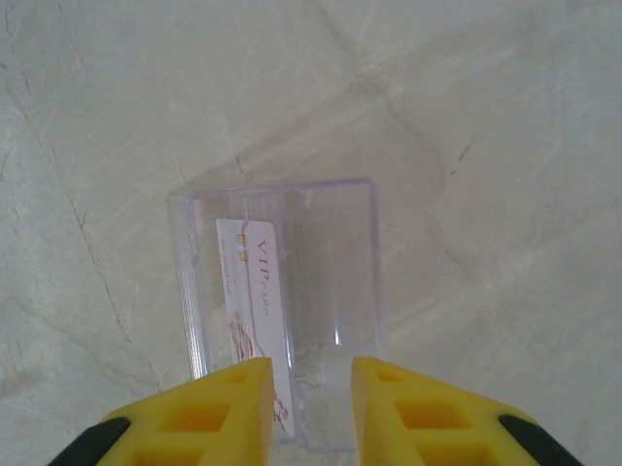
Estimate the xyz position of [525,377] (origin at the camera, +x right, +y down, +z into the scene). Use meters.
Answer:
(0.127, 0.083, 0.219)

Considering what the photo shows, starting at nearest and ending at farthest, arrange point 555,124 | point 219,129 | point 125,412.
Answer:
1. point 125,412
2. point 219,129
3. point 555,124

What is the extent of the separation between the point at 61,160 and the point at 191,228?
0.066 metres

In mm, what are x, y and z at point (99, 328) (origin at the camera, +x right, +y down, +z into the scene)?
(-102, 46, 186)

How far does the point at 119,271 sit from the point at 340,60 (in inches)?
5.84

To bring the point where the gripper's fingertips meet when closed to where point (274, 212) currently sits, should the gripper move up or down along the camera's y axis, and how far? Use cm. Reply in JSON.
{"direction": "up", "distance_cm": 4.6}

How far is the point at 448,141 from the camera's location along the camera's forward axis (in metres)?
0.196

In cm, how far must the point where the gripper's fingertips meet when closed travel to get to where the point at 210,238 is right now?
11.1

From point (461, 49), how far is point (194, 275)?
0.175 meters

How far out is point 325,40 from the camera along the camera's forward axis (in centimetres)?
18.2

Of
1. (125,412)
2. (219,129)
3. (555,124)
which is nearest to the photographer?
(125,412)

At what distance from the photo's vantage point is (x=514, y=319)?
213mm

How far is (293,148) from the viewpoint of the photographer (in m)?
0.187

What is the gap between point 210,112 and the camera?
180mm

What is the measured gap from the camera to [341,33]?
18.3 centimetres

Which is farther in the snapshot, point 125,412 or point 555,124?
point 555,124

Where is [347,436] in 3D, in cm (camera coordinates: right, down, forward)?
(2.3, 11.2, 21.0)

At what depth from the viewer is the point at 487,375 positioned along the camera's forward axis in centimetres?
21.6

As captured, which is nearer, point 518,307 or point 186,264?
point 186,264

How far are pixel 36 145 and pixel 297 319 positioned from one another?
148 millimetres

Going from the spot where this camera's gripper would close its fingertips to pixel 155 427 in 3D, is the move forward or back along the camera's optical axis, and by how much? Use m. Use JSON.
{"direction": "back", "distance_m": 0.031}

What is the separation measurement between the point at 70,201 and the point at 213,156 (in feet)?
0.229

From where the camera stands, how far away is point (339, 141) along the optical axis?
18.9 cm

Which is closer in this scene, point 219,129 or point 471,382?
point 219,129

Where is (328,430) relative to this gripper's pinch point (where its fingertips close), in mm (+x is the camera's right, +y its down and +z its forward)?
(10, 73, 115)

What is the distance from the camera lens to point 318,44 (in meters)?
0.182

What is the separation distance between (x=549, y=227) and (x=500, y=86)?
0.081m
